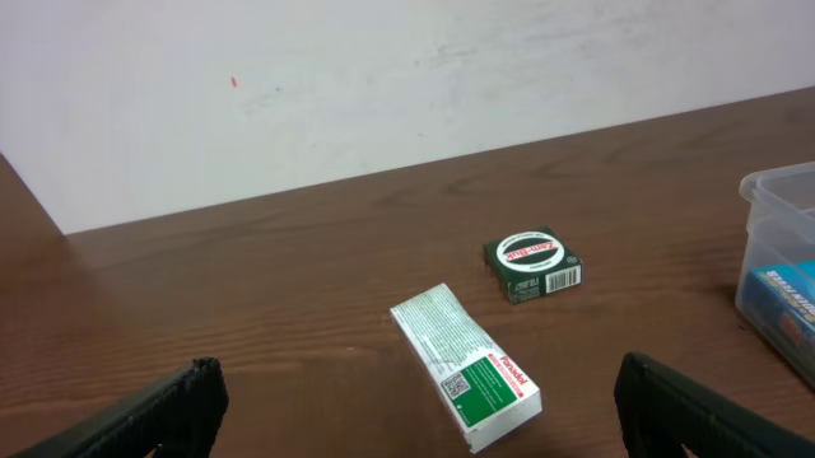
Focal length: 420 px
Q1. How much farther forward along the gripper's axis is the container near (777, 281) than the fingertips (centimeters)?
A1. 13.5

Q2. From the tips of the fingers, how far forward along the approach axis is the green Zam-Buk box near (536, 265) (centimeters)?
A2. 21.7

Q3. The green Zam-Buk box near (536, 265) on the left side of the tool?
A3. no

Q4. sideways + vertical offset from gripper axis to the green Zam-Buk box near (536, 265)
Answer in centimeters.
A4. 10.2 right, 10.0 down

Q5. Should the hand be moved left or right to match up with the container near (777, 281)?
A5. right

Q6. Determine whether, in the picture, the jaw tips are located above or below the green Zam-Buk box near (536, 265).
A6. below

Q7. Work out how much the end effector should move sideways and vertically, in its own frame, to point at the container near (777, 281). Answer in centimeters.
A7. 21.9 right, 6.3 down

